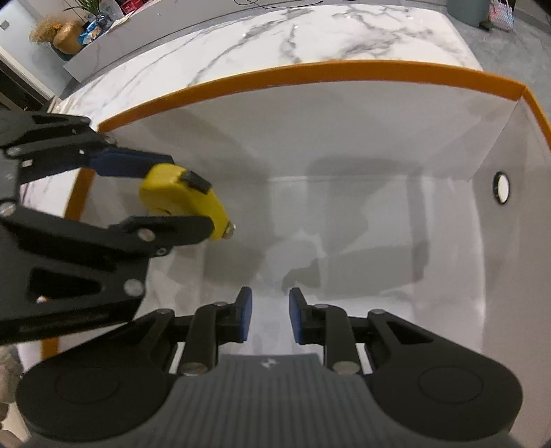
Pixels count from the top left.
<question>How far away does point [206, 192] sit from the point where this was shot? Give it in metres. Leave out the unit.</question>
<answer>0.126</answer>
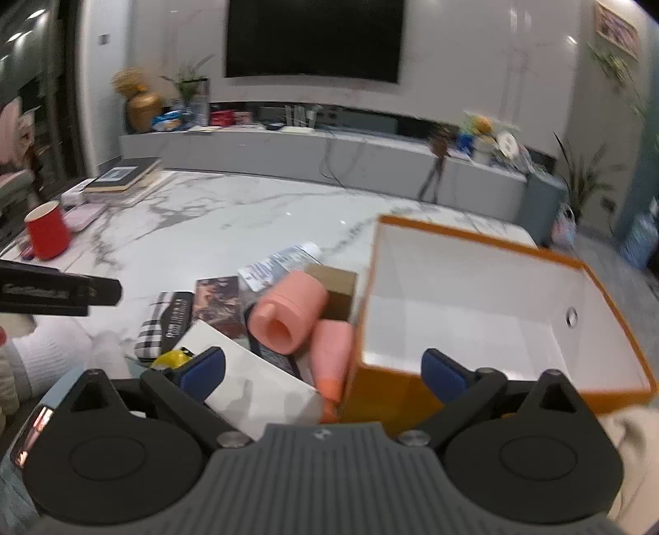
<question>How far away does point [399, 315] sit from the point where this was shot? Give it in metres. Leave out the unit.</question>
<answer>0.377</answer>
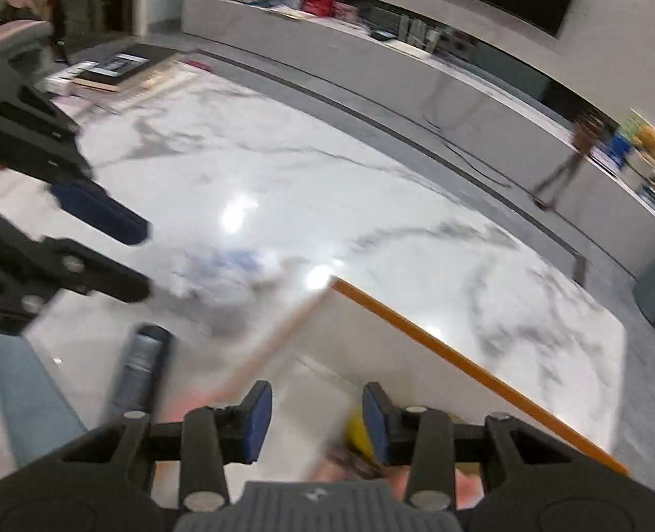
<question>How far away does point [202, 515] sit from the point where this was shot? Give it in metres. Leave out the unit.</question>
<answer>0.046</answer>
